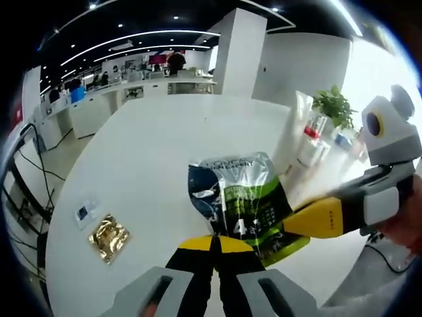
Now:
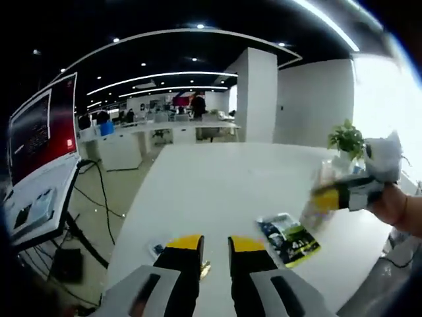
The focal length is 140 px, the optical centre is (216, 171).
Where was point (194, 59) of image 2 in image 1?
[175, 17]
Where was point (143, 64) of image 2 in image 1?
[120, 25]
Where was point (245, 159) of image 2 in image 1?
[210, 109]
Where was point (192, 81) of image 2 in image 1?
[172, 40]
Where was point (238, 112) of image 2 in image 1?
[217, 69]
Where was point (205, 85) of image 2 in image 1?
[186, 44]
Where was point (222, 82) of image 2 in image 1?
[204, 41]
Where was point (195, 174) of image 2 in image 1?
[146, 124]
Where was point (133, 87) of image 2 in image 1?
[109, 49]
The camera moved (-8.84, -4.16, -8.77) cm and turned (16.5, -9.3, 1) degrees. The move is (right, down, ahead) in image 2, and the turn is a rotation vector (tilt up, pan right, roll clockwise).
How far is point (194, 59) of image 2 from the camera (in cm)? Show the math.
In image 1: (175, 17)
Lens distortion: too large to triangulate
Estimated depth ≈ 293.8 cm
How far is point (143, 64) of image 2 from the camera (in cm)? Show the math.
In image 1: (120, 25)
Lens distortion: too large to triangulate
Estimated depth ≈ 264.2 cm
